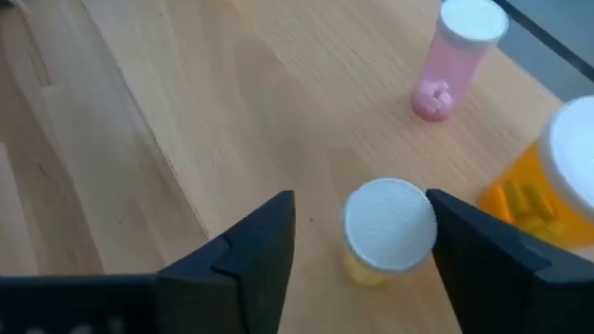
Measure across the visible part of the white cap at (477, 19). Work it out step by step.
True span ≈ 2.6 cm
Edges: (441, 11), (507, 27)
Span in the image = √((507 − 441)² + (27 − 11)²) = 68 px
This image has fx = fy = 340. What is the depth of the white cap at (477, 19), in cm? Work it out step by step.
Distance = focal length × true span ÷ span in the image = 340 × 2.6 ÷ 68 = 13.0 cm
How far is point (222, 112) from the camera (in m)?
0.183
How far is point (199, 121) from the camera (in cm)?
18.0
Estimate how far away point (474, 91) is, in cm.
19.4
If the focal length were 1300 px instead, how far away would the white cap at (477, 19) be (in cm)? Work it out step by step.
Distance = focal length × true span ÷ span in the image = 1300 × 2.6 ÷ 68 = 49.7 cm
